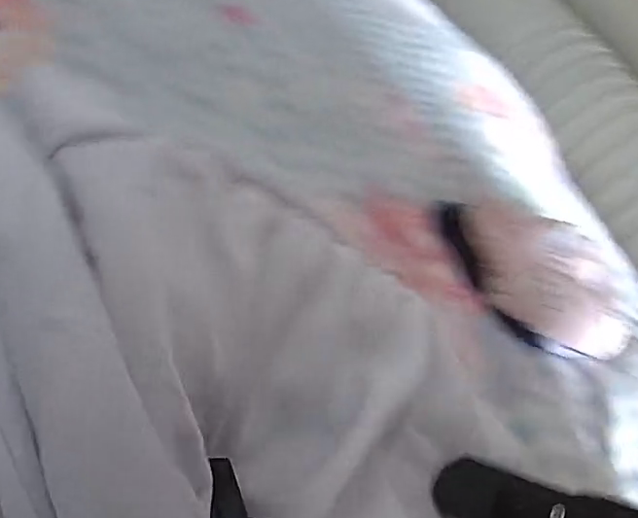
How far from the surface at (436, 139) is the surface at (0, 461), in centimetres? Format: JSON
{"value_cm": 68.4}
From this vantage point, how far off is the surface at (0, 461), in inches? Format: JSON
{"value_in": 3.2}
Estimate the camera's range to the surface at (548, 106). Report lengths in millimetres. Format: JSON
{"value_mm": 1107}
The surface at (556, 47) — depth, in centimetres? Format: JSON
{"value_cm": 115.8}
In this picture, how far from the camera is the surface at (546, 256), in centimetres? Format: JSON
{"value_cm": 52.8}
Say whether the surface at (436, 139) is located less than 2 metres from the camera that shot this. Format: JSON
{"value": true}
